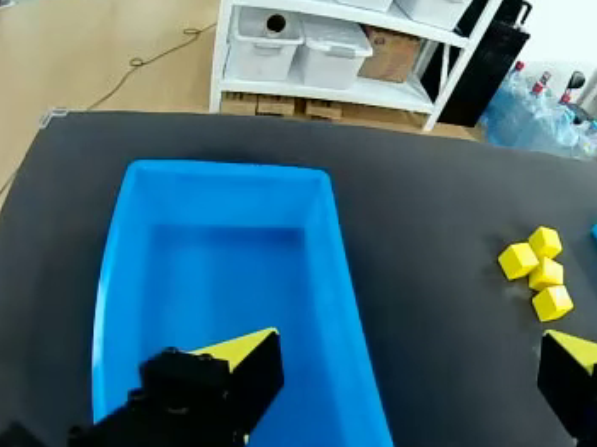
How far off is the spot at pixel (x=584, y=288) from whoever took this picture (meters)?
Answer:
I'd say 0.353m.
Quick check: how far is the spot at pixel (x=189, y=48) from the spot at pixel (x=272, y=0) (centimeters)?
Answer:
approx 84.3cm
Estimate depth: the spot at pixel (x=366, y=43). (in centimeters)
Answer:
Approximately 145.3cm.
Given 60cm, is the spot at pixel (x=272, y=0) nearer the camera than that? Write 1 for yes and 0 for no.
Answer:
0
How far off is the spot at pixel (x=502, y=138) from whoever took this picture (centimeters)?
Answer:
It's 170.8cm away.
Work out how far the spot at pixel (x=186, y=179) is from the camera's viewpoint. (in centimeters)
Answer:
The depth is 28.2cm.
